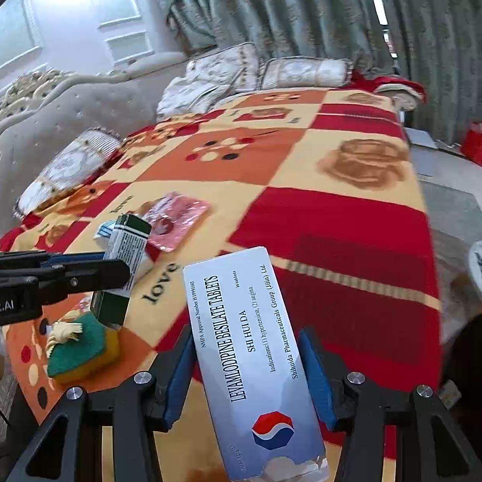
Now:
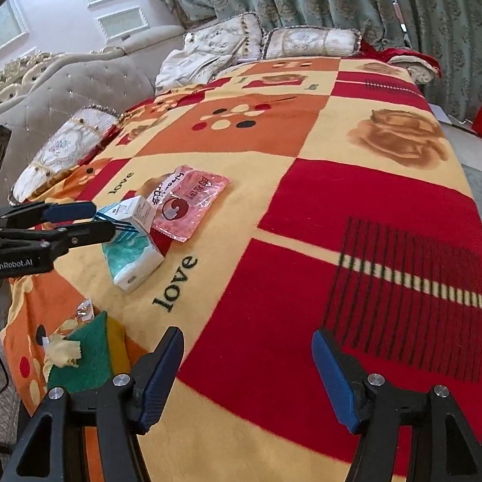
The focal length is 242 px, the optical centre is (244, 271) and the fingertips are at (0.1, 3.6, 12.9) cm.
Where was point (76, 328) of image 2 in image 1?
[78, 317]
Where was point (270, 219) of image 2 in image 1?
[238, 235]
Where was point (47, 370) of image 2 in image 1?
[49, 348]
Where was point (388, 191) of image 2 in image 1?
[341, 210]
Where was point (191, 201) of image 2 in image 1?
[177, 221]
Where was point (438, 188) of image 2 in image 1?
[390, 205]
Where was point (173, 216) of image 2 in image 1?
[163, 231]
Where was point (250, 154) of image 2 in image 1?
[230, 183]
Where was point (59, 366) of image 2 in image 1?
[61, 343]
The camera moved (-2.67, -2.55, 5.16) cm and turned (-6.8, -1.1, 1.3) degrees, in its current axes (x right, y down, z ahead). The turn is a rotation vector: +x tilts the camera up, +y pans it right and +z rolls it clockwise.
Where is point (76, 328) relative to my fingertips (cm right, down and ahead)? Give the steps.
Same point in image 1: (78, 317)
Lens distortion: noticeable, but triangulation still works here
Without the rotation = (78, 317) rotated by (6.8, 1.1, -1.3) degrees = (88, 291)
Parallax in y = 291 - 328 = -37 px
Pixels from centre = 291 - 271 = 20 px
Depth = (focal length · move down - pixels from centre · move ahead) / parallax = (242 · (-2.55) - 20 · 5.16) / (-37) = (-617.1 - 103.2) / (-37) = -720.3 / (-37) = 19.5 cm
Right of the camera ≈ -16.8 cm
Down from the camera ≈ 5.8 cm
Offset = (right, down, depth) - fingertips = (-16.8, 5.8, 19.5) - (0.1, 3.6, 12.9) = (-16.9, 2.2, 6.6) cm
Would the fingertips close on that exact spot? no
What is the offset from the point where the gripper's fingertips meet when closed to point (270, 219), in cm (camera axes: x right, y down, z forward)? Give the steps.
Same point in image 1: (238, 235)
Lens distortion: small
Without the rotation = (238, 235) rotated by (6.8, 1.1, -1.3) degrees = (241, 205)
Parallax in x = 241 - 270 = -29 px
Pixels from centre = 241 - 244 = -3 px
Depth = (focal length · move right - pixels from centre · move ahead) / parallax = (242 · (-2.67) - (-3) · 5.16) / (-29) = (-646.14 - (-15.48)) / (-29) = -630.66 / (-29) = 21.7 cm
Right of the camera = (x - centre x) · depth / focal length = (270 - 244) · 21.7 / 242 = 2.3 cm
Down from the camera = (y - centre y) · depth / focal length = (219 - 271) · 21.7 / 242 = -4.7 cm
Offset = (right, down, depth) - fingertips = (2.3, -4.7, 21.7) - (0.1, 3.6, 12.9) = (2.2, -8.3, 8.8) cm
Would the fingertips close on that exact spot? no
